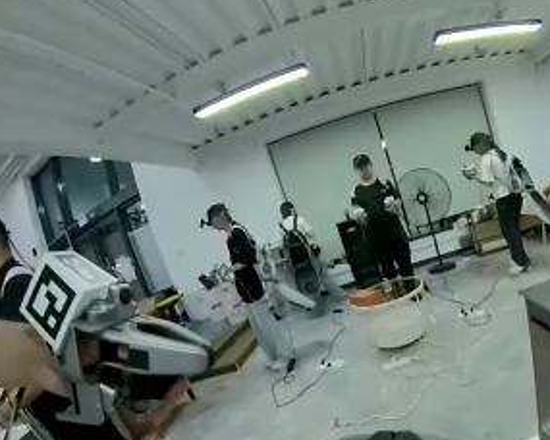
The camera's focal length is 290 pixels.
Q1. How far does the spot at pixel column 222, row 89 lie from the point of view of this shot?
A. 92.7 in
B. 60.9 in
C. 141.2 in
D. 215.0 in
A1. C

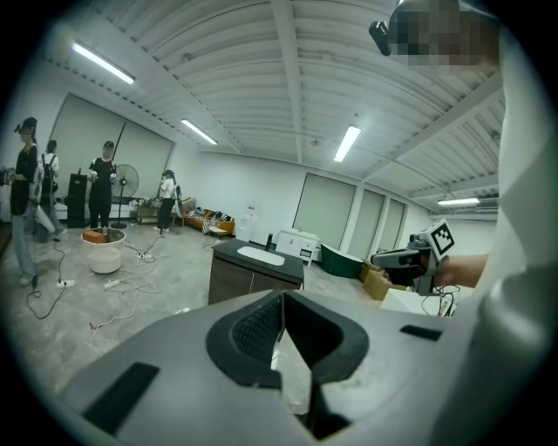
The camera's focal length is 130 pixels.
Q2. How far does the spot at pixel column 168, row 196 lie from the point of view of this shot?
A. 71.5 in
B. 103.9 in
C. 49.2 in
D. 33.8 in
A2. B

